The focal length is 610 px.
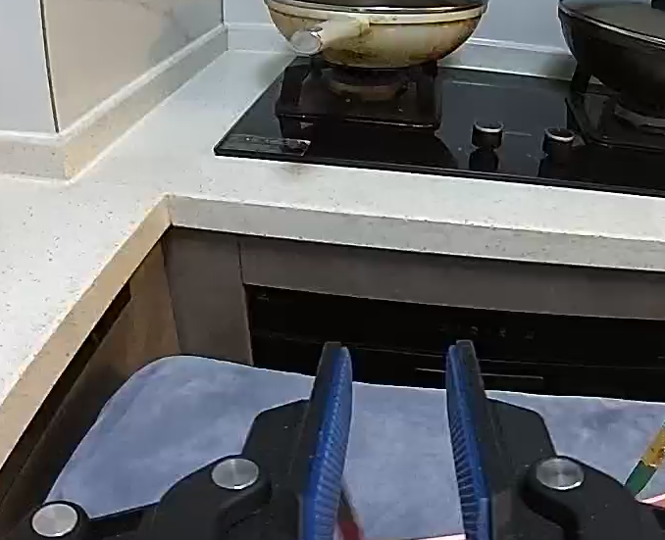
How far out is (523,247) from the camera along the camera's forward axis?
612 millimetres

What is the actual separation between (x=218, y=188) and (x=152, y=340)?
0.194 meters

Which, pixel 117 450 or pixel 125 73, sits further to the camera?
pixel 125 73

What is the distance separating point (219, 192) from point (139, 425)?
28.9 centimetres

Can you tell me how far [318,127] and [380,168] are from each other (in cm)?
13.0

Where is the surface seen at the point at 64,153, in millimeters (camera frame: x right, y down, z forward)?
(-318, -128, 651)

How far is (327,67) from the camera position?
2.928 feet

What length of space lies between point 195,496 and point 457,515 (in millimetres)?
361

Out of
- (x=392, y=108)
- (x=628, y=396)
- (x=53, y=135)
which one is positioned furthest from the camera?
(x=392, y=108)

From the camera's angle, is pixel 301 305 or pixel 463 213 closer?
pixel 463 213

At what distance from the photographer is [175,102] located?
2.902 ft

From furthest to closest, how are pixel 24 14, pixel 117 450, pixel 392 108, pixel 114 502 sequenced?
pixel 392 108, pixel 24 14, pixel 117 450, pixel 114 502

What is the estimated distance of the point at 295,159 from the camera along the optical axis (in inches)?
28.26

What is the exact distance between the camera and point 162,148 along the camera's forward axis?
74.6 cm

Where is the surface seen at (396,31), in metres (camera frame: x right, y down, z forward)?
(0.076, -0.292, 0.698)

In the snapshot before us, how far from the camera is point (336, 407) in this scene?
0.347ft

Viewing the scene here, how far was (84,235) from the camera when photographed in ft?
1.895

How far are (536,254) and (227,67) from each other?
685 millimetres

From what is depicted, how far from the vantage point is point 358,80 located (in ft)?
2.762

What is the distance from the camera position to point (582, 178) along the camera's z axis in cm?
68.8

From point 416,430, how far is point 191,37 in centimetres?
80.9

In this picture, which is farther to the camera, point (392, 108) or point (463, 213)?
point (392, 108)

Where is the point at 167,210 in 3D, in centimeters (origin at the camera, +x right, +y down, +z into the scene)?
(-18.6, -6.4, 65.7)
